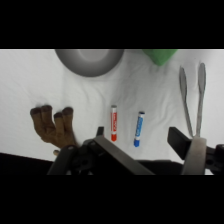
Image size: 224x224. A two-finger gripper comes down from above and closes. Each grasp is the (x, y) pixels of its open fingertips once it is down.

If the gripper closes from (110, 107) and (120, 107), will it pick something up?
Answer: No

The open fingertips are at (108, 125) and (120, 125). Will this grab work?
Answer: Yes

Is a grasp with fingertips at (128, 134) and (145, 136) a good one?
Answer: Yes

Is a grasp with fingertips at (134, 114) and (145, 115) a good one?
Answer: No

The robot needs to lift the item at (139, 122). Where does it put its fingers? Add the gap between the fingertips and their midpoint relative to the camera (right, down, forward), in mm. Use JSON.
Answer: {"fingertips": [[132, 128], [143, 130]], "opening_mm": 38, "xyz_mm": [88, 54, 413]}

